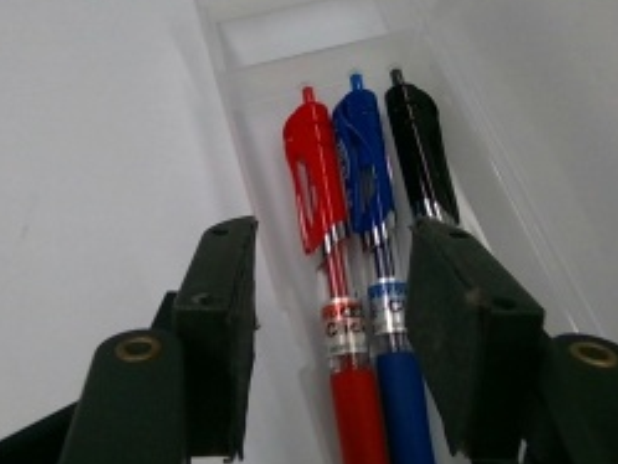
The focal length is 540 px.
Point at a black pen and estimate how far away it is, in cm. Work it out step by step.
Location: (418, 147)
Endpoints: (399, 152), (442, 142)
Size in the image = √((442 − 399)² + (152 − 142)²) = 44 px
Physical size ≈ 1.4 cm
Distance from the camera = focal length × physical size / size in the image = 540 × 1.4 / 44 = 17.2 cm
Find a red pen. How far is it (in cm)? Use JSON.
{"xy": [331, 232], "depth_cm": 15.6}
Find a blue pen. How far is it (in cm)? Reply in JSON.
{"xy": [376, 249], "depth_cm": 15.6}
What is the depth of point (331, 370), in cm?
14.2
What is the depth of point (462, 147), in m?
0.176
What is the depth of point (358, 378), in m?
0.139
